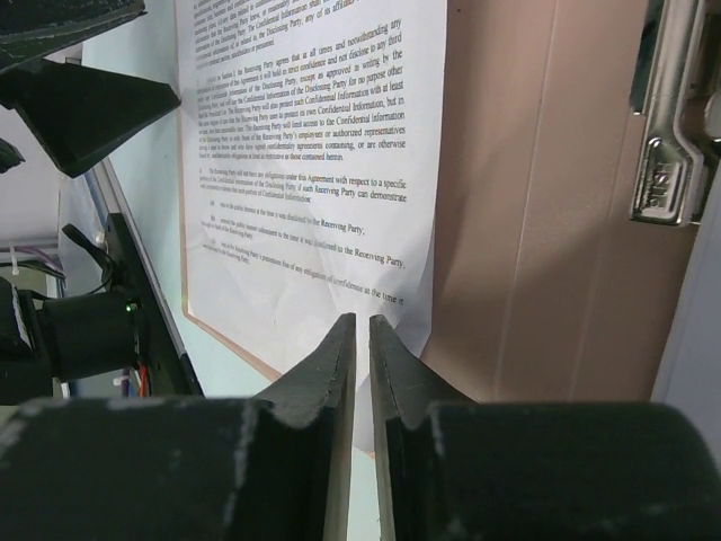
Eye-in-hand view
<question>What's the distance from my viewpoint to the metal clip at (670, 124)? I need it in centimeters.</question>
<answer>Roughly 8 cm</answer>
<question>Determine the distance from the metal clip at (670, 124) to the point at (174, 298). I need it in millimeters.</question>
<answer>Roughly 316 mm</answer>
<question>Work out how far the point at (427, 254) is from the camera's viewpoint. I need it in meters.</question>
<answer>Roughly 0.15 m</answer>
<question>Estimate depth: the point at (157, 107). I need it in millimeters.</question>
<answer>Roughly 267 mm</answer>
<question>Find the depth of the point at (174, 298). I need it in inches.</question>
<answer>Roughly 13 in</answer>
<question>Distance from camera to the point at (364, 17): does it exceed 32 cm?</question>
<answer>Nope</answer>
